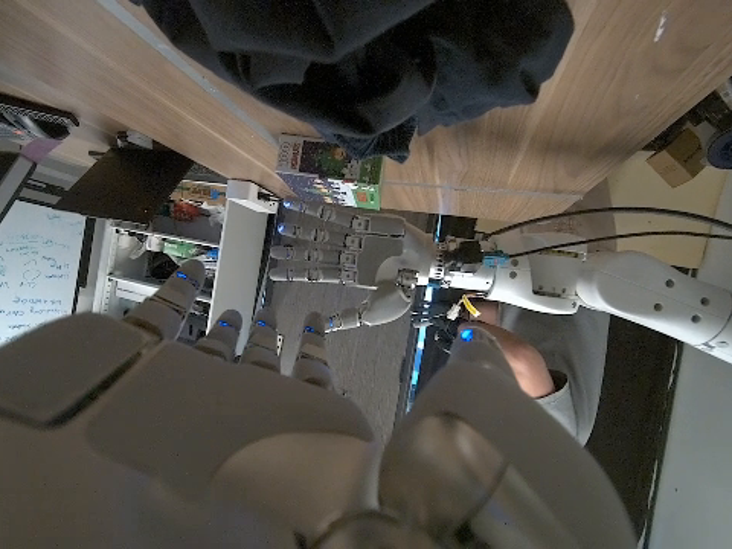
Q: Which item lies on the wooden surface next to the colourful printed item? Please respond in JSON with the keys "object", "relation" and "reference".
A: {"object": "dark cloth", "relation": "next to", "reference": "colourful printed item"}
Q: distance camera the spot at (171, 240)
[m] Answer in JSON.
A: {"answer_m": 1.88}
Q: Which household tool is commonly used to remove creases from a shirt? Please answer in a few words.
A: A clothes iron
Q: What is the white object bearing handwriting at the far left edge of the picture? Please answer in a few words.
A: A whiteboard
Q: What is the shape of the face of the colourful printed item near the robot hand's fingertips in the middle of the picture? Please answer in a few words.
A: Rectangular
